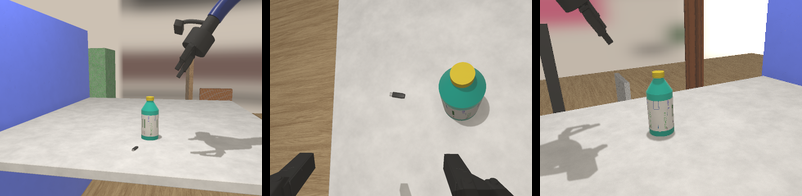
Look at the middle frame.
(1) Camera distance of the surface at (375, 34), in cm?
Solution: ~49.1 cm
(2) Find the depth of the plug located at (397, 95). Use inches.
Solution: ~16.6 in
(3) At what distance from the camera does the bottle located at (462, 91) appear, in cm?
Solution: ~25.5 cm
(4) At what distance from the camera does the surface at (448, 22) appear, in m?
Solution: ~0.444 m
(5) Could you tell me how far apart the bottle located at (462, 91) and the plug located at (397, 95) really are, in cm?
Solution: ~18.9 cm
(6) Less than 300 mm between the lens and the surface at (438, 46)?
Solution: No
